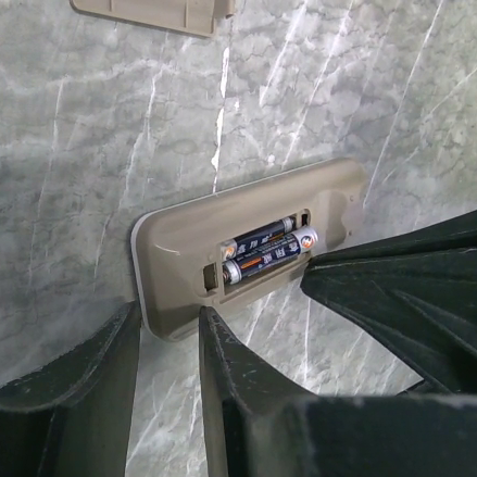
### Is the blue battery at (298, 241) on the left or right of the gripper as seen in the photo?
right

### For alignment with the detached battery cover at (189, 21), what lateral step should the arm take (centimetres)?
0.6 right

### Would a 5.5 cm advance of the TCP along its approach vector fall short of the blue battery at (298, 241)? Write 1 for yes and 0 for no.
0

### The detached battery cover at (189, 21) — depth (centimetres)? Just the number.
14.9

